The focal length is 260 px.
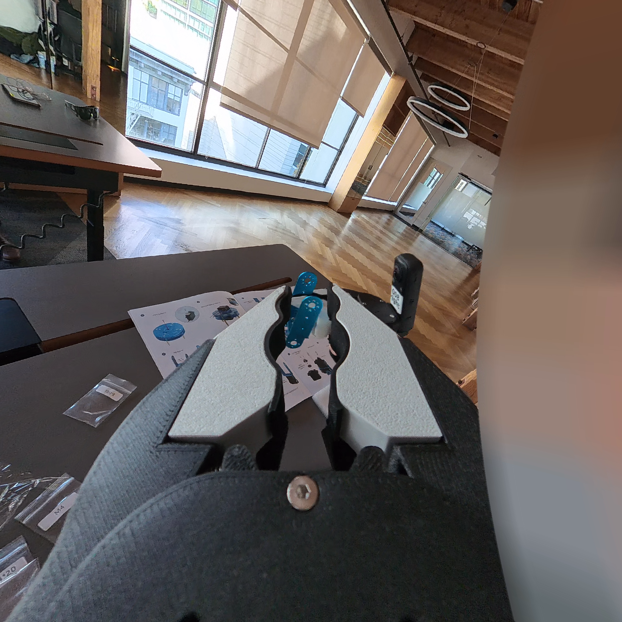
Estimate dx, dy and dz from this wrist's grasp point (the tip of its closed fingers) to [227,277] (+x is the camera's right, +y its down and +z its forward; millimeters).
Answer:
(-202, -68, 485)

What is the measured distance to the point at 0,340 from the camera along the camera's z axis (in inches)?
12.78

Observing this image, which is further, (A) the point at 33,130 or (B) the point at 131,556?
(A) the point at 33,130

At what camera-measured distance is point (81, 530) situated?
4.9 cm

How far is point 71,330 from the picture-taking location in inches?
14.67

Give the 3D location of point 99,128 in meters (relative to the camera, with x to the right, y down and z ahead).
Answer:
(-0.938, -0.810, 1.159)

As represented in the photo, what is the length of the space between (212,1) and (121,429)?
4252 mm

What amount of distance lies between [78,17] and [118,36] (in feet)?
2.26

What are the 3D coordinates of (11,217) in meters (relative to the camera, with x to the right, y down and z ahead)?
(-2.077, -0.646, 1.810)

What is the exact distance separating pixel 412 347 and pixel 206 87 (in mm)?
4273

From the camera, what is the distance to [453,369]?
310.2 centimetres

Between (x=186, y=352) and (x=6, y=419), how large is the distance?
19.7 cm

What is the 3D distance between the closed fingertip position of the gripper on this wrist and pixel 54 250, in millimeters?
2417

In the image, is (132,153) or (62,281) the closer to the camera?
(62,281)

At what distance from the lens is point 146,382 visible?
36.5 centimetres

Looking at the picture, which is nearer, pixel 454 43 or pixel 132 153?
pixel 132 153

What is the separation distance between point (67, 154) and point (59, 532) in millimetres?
1135

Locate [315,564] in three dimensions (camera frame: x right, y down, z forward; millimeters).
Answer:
(1, 41, 42)

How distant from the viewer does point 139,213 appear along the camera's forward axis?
2.59m

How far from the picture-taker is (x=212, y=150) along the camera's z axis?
3731mm

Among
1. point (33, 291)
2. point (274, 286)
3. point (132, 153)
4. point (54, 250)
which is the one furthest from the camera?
point (54, 250)

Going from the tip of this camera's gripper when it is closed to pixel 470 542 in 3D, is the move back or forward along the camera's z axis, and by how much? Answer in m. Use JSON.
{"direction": "back", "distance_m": 0.109}

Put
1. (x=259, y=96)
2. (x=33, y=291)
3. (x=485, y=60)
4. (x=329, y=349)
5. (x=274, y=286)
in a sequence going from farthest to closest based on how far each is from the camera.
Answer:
(x=485, y=60) > (x=259, y=96) > (x=274, y=286) > (x=329, y=349) > (x=33, y=291)

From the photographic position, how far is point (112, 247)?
2.05m

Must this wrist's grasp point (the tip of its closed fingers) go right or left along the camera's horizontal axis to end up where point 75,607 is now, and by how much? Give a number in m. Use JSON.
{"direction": "left", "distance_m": 0.034}

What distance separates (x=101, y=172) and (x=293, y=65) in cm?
391.4

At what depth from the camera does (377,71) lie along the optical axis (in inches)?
191.87
